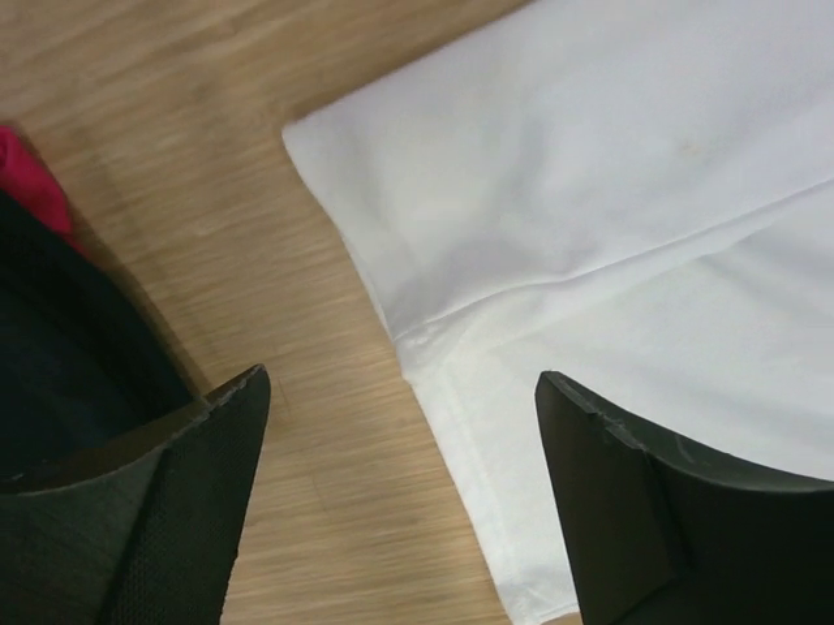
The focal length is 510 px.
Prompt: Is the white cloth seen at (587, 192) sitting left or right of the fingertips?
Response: right

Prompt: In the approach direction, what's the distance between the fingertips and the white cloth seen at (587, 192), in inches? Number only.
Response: 3.8

